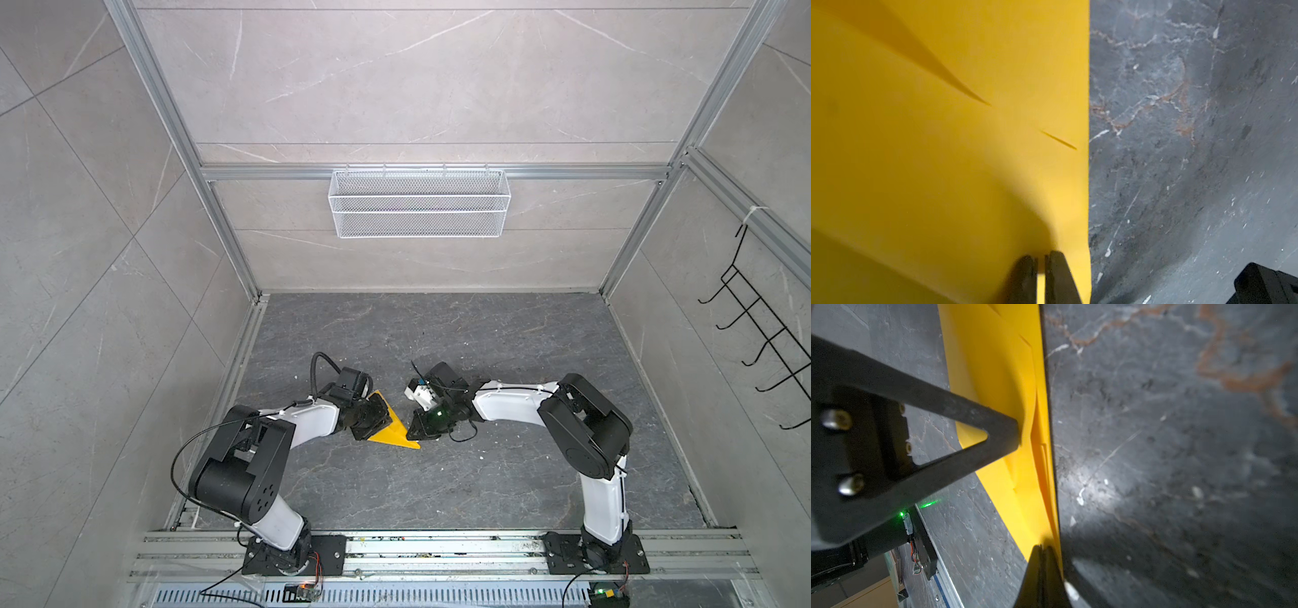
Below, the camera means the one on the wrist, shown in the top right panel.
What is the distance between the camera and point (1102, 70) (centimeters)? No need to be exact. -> I'd say 8 centimeters.
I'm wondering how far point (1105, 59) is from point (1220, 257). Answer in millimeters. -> 267 millimeters or so.
